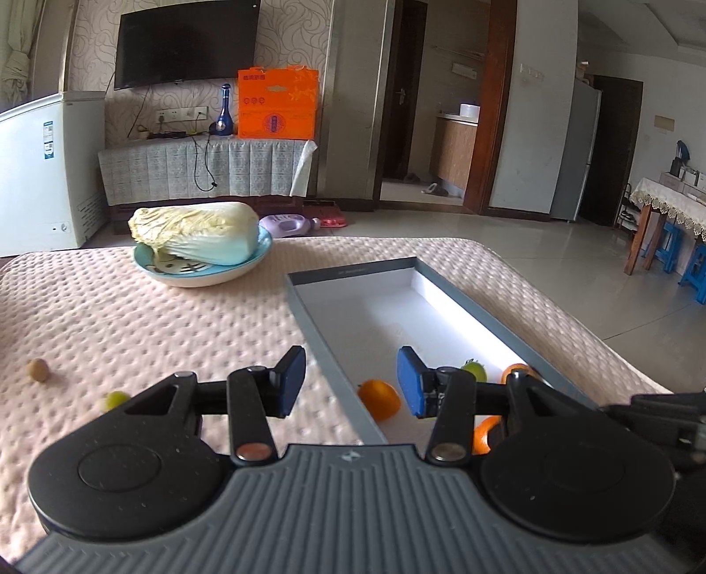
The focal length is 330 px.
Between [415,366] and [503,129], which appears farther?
[503,129]

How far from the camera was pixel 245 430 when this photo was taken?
0.067 metres

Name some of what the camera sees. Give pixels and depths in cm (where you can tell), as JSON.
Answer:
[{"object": "small brown fruit", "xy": [38, 370]}, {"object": "quilted cover", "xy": [133, 318], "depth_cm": 31.2}, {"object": "orange fruit", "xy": [381, 400], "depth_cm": 22.8}]

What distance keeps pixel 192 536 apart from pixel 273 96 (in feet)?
5.648

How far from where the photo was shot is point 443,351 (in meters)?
0.322

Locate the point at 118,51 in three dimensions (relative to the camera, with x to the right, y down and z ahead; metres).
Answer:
(-1.437, -1.385, 1.268)

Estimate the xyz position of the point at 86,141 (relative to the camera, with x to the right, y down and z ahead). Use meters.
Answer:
(-1.472, -0.746, 1.258)

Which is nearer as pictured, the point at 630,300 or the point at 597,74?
the point at 630,300

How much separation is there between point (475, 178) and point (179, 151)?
2241mm

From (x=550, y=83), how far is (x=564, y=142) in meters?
0.590

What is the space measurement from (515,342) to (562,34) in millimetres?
3144

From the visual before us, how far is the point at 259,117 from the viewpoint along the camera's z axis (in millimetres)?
1491

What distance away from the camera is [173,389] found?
0.085m

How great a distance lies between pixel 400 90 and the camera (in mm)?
3057

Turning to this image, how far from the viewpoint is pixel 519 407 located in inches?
2.83

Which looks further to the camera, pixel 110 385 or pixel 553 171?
pixel 553 171

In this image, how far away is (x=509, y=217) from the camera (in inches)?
105.55

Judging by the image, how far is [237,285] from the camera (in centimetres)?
39.9
